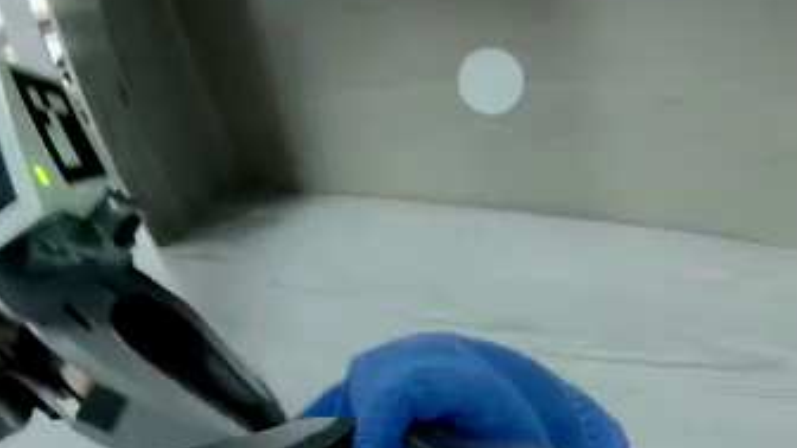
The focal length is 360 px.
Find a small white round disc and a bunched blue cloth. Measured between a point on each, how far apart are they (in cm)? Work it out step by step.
Small white round disc: pixel (492, 84), depth ≈ 25.2 cm
Bunched blue cloth: pixel (463, 392), depth ≈ 9.7 cm
Difference across the image ≈ 17.1 cm
Depth difference = 25.2 − 9.7 = 15.5 cm
Distance = √(difference across the image² + depth difference²) = √(17.1² + 15.5²) = 23.1 cm
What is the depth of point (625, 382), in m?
0.155
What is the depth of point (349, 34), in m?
0.275
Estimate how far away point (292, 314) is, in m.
0.239
